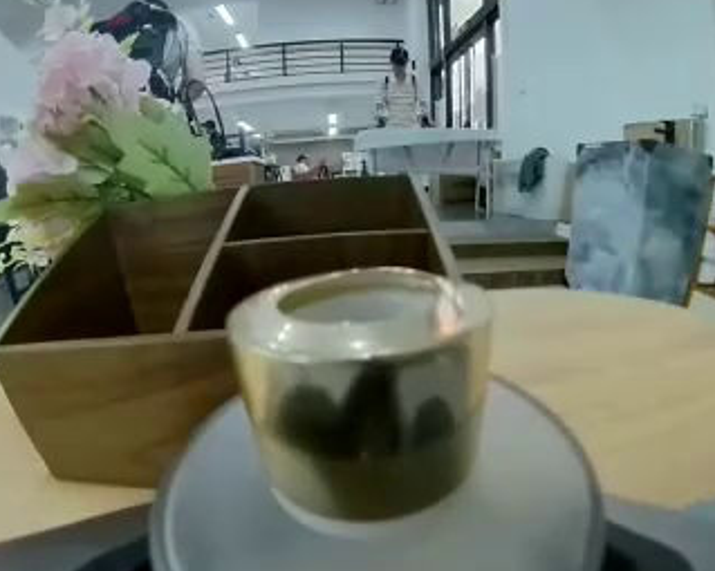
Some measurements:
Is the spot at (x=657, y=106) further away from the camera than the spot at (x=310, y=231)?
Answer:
yes
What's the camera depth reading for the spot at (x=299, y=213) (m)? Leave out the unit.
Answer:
0.22
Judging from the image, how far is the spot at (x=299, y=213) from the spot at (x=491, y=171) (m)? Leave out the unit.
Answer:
3.35
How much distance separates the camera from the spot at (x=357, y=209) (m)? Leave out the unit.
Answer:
0.22
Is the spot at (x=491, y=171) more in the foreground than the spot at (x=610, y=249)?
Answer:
no
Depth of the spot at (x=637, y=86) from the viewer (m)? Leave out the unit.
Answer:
1.48
